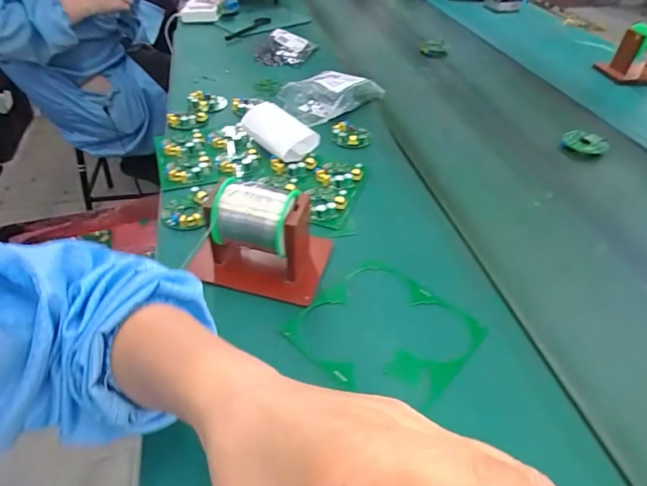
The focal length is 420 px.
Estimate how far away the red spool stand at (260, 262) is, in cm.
45.0
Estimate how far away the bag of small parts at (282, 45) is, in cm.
91.0
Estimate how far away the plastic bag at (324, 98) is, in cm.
73.7
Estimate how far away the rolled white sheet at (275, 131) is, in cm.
62.1
